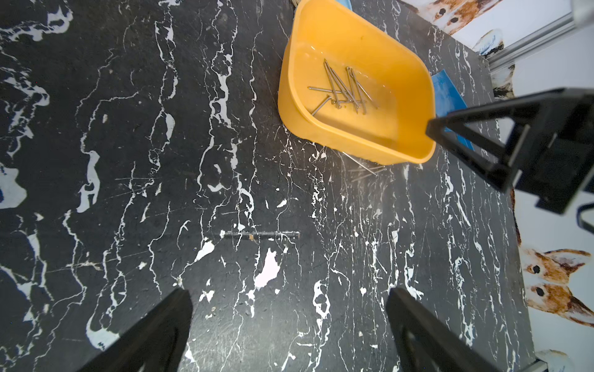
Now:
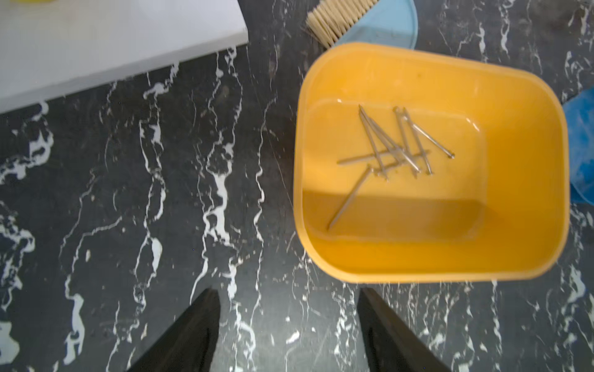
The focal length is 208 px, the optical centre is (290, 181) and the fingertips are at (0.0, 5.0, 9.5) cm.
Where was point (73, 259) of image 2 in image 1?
[90, 120]
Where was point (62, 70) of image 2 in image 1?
out of view
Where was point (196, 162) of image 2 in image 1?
[203, 62]
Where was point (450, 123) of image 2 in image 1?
[377, 88]
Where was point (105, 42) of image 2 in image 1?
out of view
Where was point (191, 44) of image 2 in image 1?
out of view
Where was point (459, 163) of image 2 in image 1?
[382, 113]
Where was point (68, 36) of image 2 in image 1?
out of view
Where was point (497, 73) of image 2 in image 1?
[400, 47]
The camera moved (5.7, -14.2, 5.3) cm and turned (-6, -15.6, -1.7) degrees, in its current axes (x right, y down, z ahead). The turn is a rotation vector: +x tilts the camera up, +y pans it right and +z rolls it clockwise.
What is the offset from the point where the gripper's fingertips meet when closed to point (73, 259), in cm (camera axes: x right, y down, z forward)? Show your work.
Same point in image 1: (90, 120)
Lens distortion: small
Corrected for the turn = (90, 120) rotated by (6, 15.6, 1.7) degrees = (175, 105)
Parallax in y = 105 - 259 = -154 px
Pixels from centre = 105 - 181 = -76 px
Depth = (focal length × move down - pixels from centre × move ahead) / parallax = (208 × (-14.2) - (-76) × 5.3) / (-154) = (-2953.6 - (-402.8)) / (-154) = -2550.8 / (-154) = 16.6 cm
Right of the camera ≈ -17.3 cm
Down from the camera ≈ 5.9 cm
From the fingertips = (right, down, depth) - fingertips = (-17.3, 5.9, 16.6) - (0.0, 5.0, 9.5) = (-17.3, 0.9, 7.1) cm
Between the fingers? no
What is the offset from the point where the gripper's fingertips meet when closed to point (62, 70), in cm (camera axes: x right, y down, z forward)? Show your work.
Same point in image 1: out of view, so can't triangulate
Depth ≈ 16.2 cm
Right of the camera ≈ -17.8 cm
Down from the camera ≈ -8.1 cm
From the fingertips = (right, down, depth) - fingertips = (-17.8, -8.1, 16.2) - (0.0, 5.0, 9.5) = (-17.8, -13.1, 6.7) cm
Between the fingers? no
